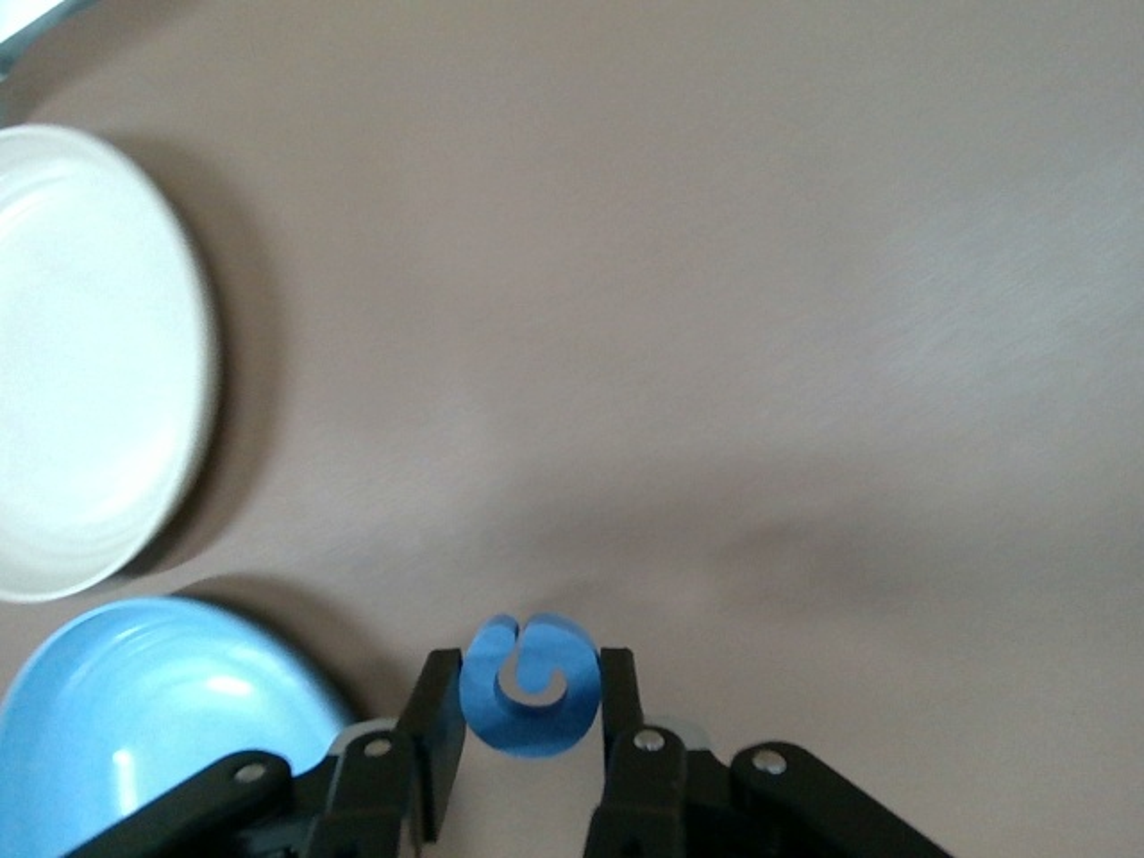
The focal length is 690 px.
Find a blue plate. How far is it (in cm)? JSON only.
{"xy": [149, 689], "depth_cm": 28.8}
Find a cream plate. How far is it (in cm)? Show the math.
Pixel: (109, 347)
Edges: (109, 147), (109, 574)
Apparent span = 574 - 147 = 427 px
True span ≈ 17.8 cm
Distance from the camera = focal length × true span / apparent span = 690 × 17.8 / 427 = 28.8 cm
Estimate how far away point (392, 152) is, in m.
0.259
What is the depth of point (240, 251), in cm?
28.0
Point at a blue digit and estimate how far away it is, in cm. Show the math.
Pixel: (526, 723)
Edges: (460, 685), (599, 685)
Apparent span = 599 - 460 = 139 px
True span ≈ 2.9 cm
Distance from the camera = focal length × true span / apparent span = 690 × 2.9 / 139 = 14.4 cm
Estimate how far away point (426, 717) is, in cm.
12.8
